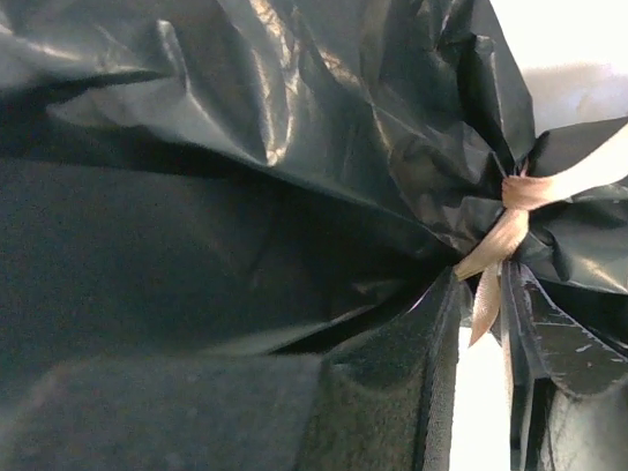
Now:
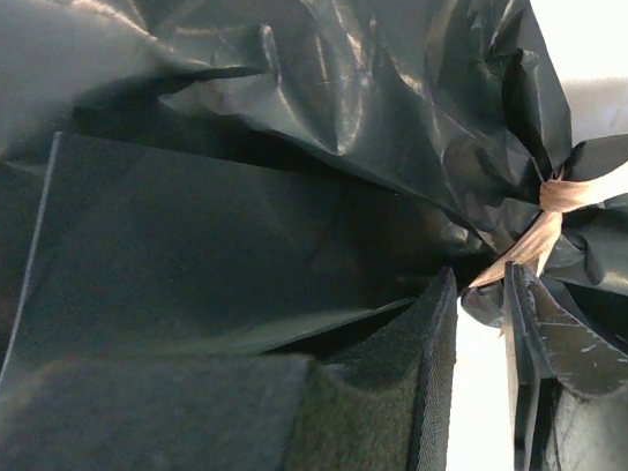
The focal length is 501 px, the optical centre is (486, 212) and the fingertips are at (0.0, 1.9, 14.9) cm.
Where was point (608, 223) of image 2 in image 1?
[577, 217]
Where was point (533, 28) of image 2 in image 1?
[487, 11]
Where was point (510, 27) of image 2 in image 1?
[462, 10]
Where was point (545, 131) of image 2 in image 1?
[505, 122]
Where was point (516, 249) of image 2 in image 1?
[480, 249]
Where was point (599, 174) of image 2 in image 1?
[564, 167]
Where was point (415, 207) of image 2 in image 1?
[362, 212]
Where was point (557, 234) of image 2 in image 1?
[523, 232]
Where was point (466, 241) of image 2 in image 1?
[424, 245]
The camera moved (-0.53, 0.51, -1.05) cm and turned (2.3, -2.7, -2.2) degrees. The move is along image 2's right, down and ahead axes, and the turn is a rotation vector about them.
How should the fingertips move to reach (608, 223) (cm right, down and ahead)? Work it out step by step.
Same point in image 1: (577, 217)
Lens distortion: small
With the camera's turn undone = (577, 217) rotated by (-2.3, 2.7, 2.2) degrees = (601, 241)
Disparity in y = 241 - 223 = 18 px
Pixels from centre = 241 - 212 = 29 px
Depth = (focal length * move down - pixels from centre * move ahead) / disparity = (501 * 0.51 - 29 * (-1.05)) / 18 = (255.51 - (-30.45)) / 18 = 285.96 / 18 = 15.9 cm
Right of the camera = (x - centre x) * depth / focal length = (608 - 486) * 15.9 / 501 = 3.9 cm
Down from the camera = (y - centre y) * depth / focal length = (223 - 212) * 15.9 / 501 = 0.3 cm
Offset = (right, down, depth) - fingertips = (3.9, 0.3, 15.9) - (0.0, 1.9, 14.9) = (3.9, -1.6, 1.0) cm
Would closing now pinch that exact spot? no
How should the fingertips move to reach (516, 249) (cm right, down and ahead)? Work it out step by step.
Same point in image 1: (480, 249)
Lens distortion: small
With the camera's turn undone = (480, 249) rotated by (-2.3, 2.7, 2.2) degrees = (502, 270)
Disparity in y = 270 - 249 = 21 px
Pixels from centre = 270 - 212 = 58 px
Depth = (focal length * move down - pixels from centre * move ahead) / disparity = (501 * 0.51 - 58 * (-1.05)) / 21 = (255.51 - (-60.9)) / 21 = 316.41 / 21 = 15.1 cm
Right of the camera = (x - centre x) * depth / focal length = (516 - 486) * 15.1 / 501 = 0.9 cm
Down from the camera = (y - centre y) * depth / focal length = (249 - 212) * 15.1 / 501 = 1.1 cm
Offset = (right, down, depth) - fingertips = (0.9, 1.1, 15.1) - (0.0, 1.9, 14.9) = (0.9, -0.8, 0.2) cm
Would closing now pinch that exact spot? maybe
